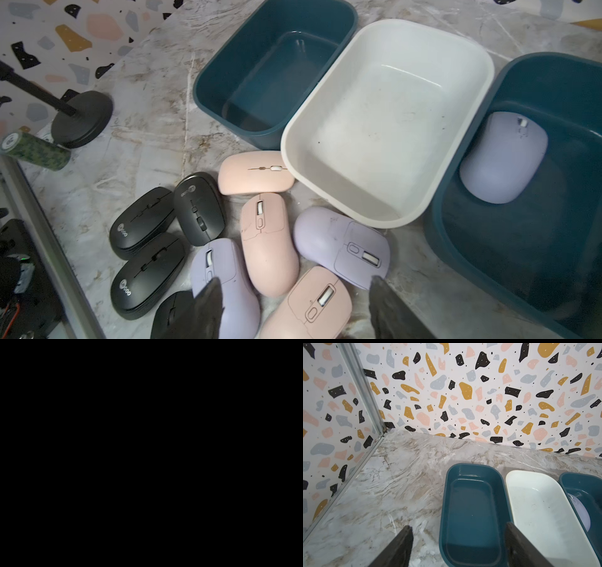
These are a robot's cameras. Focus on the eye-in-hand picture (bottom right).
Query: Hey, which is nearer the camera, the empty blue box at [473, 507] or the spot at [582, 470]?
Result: the empty blue box at [473, 507]
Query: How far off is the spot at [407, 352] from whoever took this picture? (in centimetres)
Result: about 39.0 centimetres
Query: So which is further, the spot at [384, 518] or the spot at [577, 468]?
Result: the spot at [577, 468]
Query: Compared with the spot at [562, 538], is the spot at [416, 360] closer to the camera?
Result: no
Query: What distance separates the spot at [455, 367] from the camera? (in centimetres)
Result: about 40.1 centimetres
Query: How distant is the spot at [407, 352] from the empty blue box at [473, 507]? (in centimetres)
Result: about 47.3 centimetres
